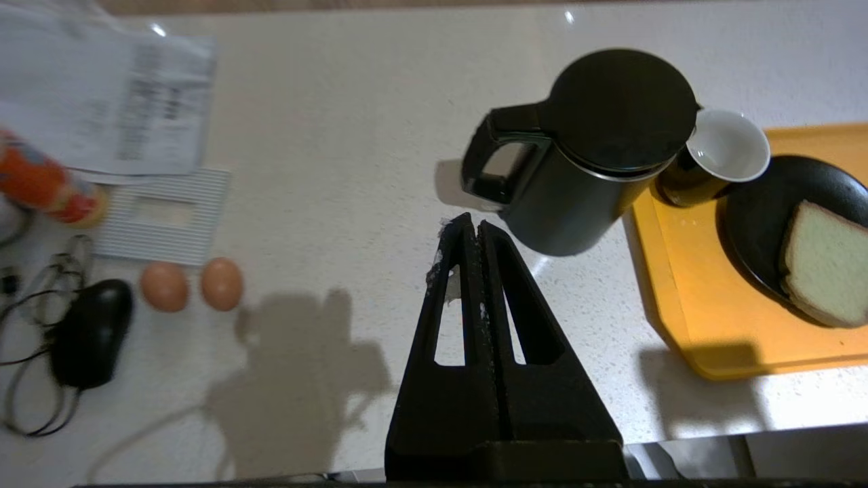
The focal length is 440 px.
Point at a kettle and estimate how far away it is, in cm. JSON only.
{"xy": [597, 148], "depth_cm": 35.8}
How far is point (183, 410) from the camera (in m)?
0.470
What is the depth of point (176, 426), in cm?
46.5
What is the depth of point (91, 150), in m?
0.555
